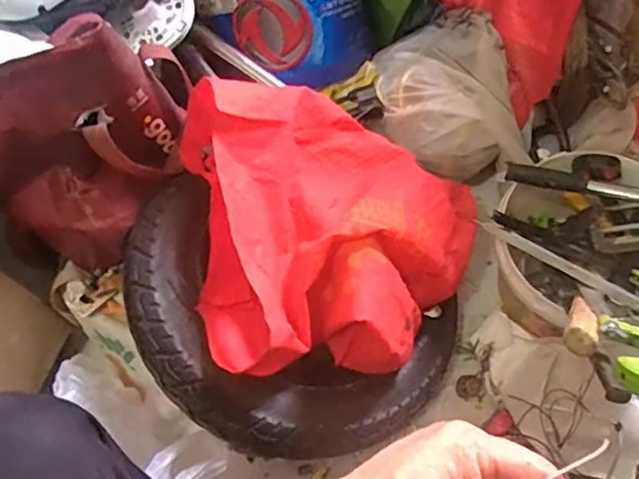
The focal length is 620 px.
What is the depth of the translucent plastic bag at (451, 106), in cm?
90.8
